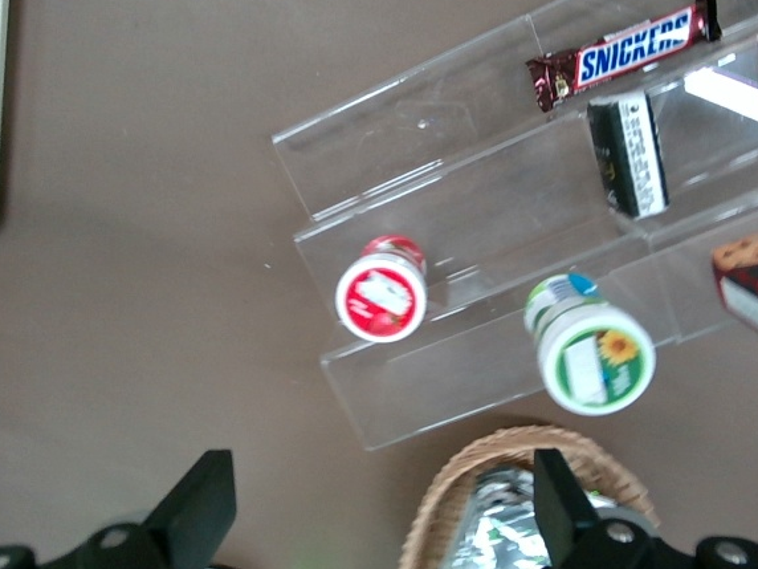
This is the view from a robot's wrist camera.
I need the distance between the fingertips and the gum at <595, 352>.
138 mm
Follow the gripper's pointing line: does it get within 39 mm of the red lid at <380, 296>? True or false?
True
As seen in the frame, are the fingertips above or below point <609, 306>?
Below
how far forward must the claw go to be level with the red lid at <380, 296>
161 mm
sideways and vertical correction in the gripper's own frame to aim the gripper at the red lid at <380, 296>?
14 mm to the left and 22 mm up
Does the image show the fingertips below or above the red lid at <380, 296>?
Below
